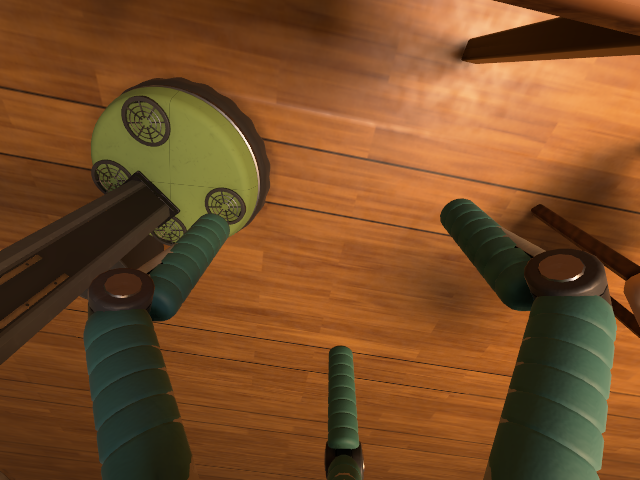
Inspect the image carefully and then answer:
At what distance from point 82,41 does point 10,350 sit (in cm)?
98.0

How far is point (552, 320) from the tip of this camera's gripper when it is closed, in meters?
0.084

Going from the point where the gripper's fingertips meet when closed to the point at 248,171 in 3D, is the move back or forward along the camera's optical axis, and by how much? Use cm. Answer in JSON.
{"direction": "forward", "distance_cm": 75.5}

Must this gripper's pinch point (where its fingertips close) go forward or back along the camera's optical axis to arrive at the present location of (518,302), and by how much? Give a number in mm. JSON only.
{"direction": "back", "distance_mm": 59}

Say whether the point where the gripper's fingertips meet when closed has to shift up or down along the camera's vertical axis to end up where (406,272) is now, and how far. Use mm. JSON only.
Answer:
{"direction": "down", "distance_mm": 145}

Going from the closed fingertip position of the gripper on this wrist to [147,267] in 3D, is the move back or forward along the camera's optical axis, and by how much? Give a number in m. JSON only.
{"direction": "back", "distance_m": 0.049}

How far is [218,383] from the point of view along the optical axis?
1.930 metres

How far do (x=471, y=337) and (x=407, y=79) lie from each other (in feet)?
4.638

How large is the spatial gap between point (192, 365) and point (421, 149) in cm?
189.7

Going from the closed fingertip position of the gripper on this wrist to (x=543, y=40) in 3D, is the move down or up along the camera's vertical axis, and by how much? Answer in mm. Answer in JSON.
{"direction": "up", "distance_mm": 411}

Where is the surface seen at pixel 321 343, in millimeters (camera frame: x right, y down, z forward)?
(9, 631, 1654)

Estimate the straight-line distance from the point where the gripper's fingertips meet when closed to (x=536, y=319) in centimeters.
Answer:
8.1

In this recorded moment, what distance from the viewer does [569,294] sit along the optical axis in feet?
0.187

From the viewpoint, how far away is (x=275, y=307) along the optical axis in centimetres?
150.8

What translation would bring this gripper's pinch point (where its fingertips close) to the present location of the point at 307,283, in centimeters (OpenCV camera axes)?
(-7.2, 21.0, 127.8)

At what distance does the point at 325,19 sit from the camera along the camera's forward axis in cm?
84.0

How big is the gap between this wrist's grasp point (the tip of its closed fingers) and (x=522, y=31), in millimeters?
808

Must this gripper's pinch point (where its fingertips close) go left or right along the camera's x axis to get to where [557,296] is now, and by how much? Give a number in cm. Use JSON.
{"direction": "right", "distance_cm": 4.4}

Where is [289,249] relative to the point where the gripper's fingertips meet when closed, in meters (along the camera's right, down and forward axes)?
(-0.153, 0.030, 1.170)

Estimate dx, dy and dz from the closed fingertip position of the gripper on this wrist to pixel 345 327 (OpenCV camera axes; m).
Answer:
(0.140, 0.491, 1.442)
